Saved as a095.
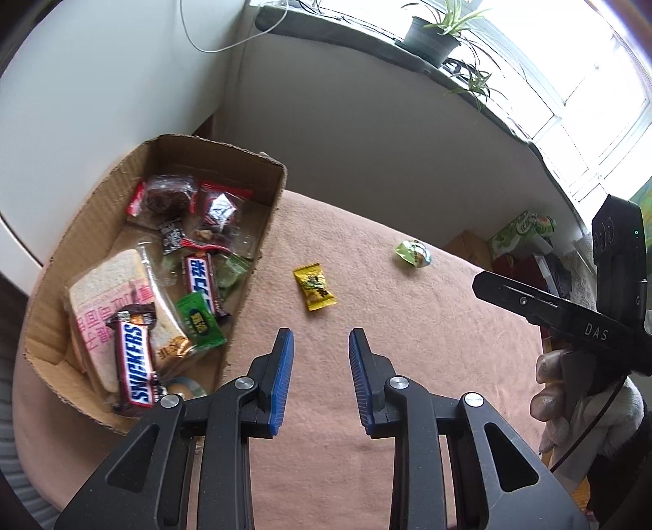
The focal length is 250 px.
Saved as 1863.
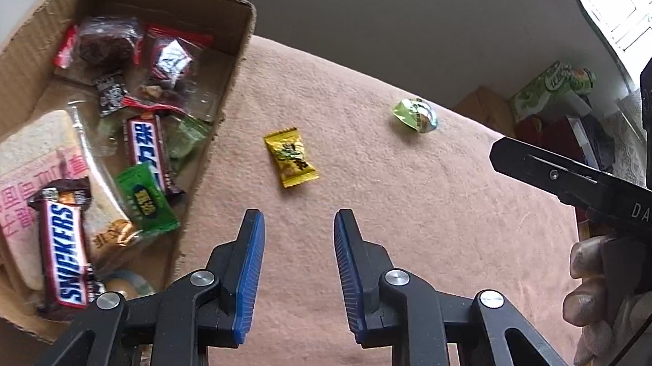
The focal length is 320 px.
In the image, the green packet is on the left.
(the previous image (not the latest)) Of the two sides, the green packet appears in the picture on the left.
